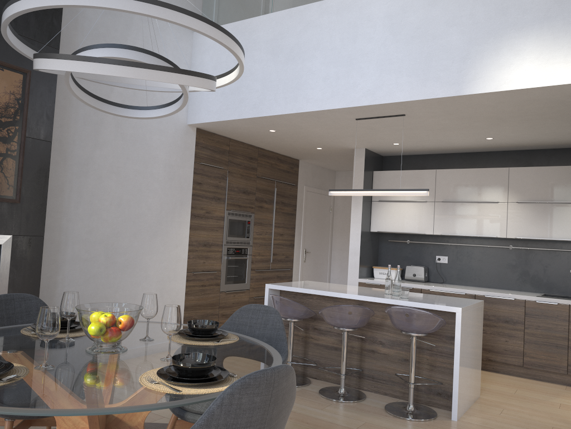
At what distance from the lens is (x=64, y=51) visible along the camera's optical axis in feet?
14.0

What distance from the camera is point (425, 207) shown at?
6.09m

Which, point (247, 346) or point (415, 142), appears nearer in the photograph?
point (247, 346)

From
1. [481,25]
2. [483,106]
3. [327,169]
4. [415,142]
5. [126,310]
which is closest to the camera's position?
[126,310]

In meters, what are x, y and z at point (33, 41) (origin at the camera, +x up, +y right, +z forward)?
(1.30, -1.90, 3.71)

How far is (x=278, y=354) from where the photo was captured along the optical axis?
222 cm

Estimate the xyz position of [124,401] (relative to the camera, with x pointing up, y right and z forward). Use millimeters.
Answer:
(-569, -489, 1504)

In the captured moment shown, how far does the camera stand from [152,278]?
5.15 metres

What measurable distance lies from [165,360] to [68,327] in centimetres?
57

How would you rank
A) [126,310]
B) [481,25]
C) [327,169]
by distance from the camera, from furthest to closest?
[327,169] > [481,25] > [126,310]

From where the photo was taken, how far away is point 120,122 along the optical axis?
4772 mm

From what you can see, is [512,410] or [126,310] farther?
[512,410]

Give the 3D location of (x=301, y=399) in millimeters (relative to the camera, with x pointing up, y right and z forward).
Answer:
(-1504, 134, 4023)

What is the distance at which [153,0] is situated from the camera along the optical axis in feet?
5.71

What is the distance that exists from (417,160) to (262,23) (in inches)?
108

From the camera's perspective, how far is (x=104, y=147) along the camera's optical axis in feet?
15.2

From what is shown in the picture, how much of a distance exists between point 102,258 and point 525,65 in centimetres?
393

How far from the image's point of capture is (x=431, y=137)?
546cm

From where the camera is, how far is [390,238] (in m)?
6.64

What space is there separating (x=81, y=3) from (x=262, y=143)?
15.5 ft

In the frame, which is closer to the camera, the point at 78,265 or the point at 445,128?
the point at 78,265

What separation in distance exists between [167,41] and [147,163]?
52.8 inches

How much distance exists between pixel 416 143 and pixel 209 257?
2788 mm
